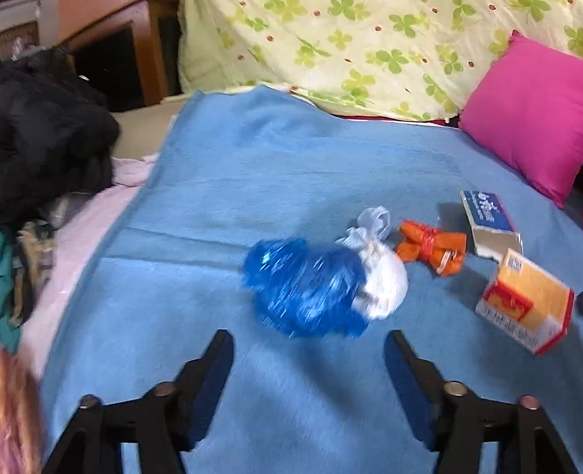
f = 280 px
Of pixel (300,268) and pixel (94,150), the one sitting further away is pixel (94,150).
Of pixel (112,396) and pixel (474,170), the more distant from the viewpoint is pixel (474,170).
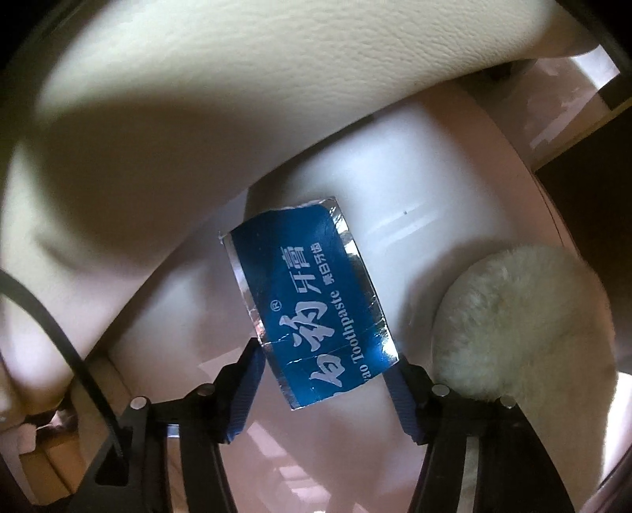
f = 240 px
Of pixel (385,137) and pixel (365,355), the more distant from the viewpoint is pixel (385,137).
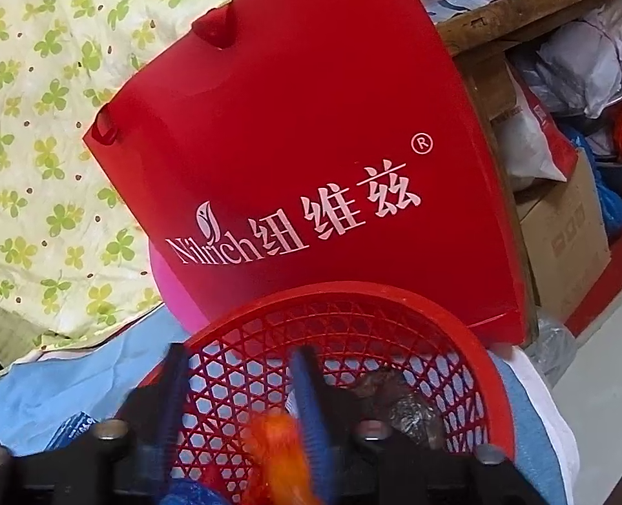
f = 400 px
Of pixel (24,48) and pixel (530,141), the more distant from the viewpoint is pixel (24,48).
